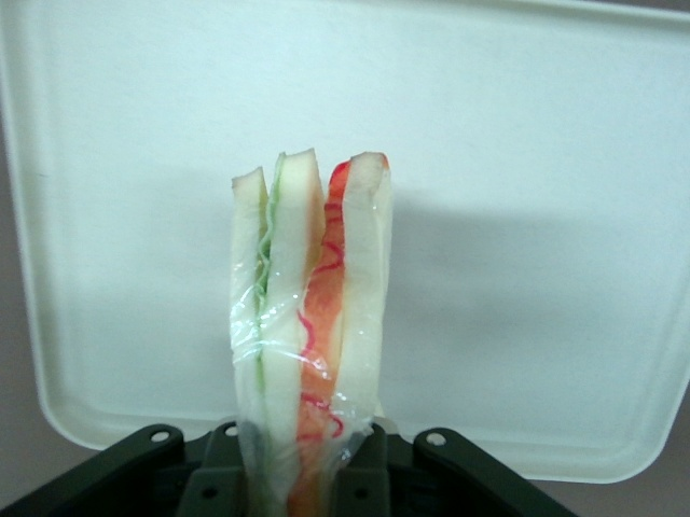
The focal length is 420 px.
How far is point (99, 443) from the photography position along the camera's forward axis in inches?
10.16

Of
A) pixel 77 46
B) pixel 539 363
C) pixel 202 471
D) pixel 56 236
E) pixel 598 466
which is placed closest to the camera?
pixel 202 471

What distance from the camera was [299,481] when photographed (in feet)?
0.332

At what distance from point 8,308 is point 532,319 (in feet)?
0.996

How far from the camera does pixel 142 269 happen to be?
0.232 metres

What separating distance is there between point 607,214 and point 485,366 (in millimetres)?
110

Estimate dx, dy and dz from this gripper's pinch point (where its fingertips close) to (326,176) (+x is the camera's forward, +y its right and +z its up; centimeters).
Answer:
(5.5, 0.1, 9.8)

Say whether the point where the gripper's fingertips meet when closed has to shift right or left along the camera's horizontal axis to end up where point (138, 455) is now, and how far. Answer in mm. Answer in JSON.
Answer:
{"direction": "left", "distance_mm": 36}

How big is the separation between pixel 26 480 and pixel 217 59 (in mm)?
292

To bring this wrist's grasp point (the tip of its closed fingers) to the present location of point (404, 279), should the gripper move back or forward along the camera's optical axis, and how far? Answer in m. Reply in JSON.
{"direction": "forward", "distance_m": 0.073}

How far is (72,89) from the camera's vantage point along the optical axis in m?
0.205

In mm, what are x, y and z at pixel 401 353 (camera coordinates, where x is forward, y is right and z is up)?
(249, 32, -54)

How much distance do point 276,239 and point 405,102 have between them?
0.129m

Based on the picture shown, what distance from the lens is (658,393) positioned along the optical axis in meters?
0.260

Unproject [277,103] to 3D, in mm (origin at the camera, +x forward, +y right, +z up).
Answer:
(209, -35, 80)

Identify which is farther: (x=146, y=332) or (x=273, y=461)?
(x=146, y=332)

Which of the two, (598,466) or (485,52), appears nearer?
(485,52)

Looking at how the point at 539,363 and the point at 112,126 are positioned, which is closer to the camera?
the point at 112,126

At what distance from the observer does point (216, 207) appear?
8.78 inches

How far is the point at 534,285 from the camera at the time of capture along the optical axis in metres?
0.239

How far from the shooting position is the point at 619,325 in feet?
0.809

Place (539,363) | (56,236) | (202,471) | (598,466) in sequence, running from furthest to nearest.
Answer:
(598,466)
(539,363)
(56,236)
(202,471)

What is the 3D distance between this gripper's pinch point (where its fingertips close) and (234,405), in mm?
109

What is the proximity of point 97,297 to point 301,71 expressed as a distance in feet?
0.551

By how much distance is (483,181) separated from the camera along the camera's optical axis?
8.71 inches

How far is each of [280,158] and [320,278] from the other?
41 mm

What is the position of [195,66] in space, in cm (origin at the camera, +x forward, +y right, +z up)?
(20.3, -7.4, 9.7)
